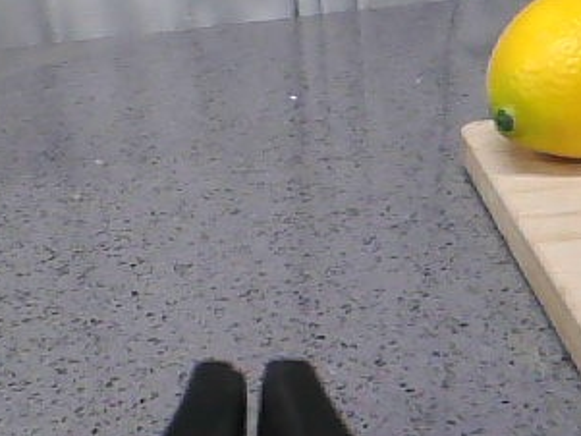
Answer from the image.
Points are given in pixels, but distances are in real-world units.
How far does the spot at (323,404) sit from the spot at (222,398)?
1 centimeter
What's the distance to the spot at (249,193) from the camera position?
42 centimeters
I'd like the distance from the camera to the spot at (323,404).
10 centimeters
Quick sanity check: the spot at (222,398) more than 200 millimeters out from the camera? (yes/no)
No
